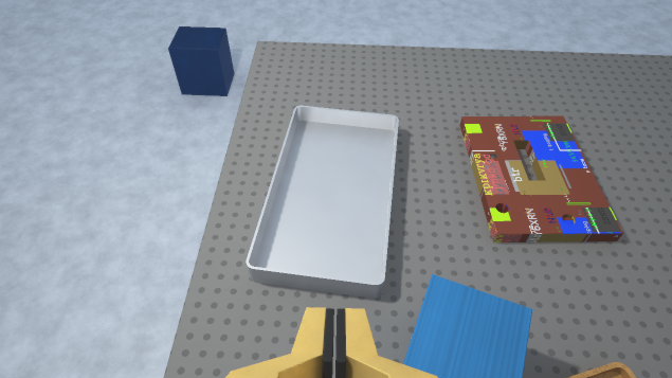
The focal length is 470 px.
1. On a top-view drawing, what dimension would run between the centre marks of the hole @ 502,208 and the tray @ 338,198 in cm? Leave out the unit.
15.9
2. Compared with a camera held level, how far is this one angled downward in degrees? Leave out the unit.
49
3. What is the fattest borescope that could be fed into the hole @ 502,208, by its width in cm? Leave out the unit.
1.2
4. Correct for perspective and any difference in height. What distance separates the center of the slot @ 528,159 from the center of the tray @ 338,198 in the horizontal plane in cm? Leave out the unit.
20.3
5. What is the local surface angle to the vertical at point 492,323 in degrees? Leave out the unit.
90
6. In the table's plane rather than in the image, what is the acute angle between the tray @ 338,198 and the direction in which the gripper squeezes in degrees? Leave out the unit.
83
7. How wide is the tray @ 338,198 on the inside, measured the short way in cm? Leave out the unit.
10.9
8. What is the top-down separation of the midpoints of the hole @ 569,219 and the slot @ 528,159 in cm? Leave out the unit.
7.8
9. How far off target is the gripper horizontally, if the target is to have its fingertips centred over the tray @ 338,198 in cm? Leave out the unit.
23.3
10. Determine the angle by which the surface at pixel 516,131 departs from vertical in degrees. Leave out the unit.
90
